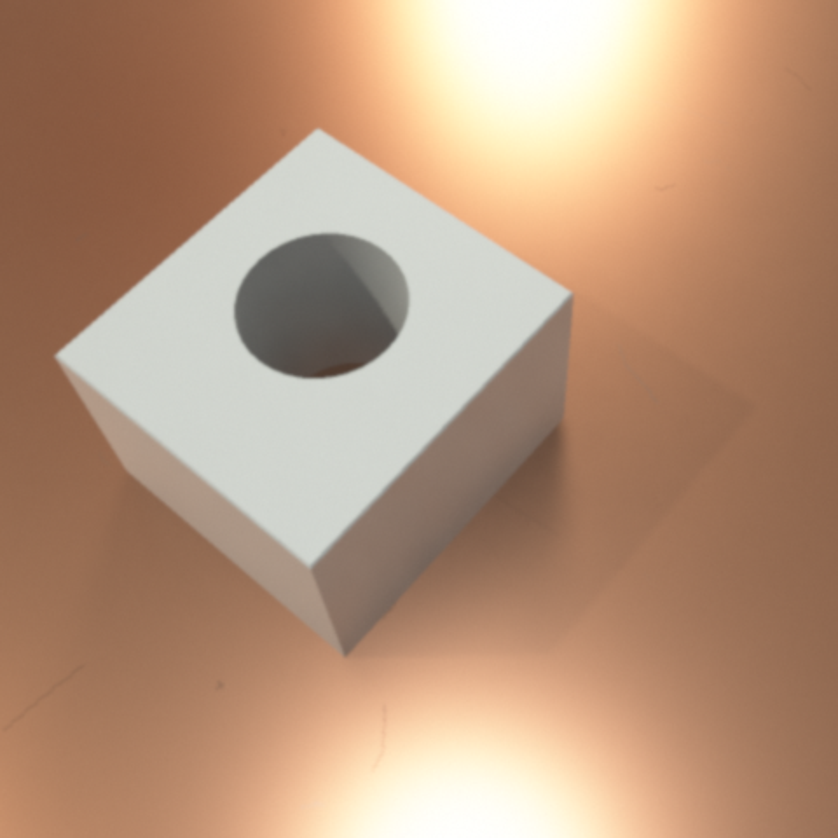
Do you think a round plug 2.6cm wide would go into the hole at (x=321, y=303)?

Yep

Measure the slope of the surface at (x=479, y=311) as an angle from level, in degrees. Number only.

0

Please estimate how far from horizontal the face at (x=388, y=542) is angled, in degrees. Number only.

90

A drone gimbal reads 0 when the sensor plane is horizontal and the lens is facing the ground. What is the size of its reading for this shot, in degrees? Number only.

29

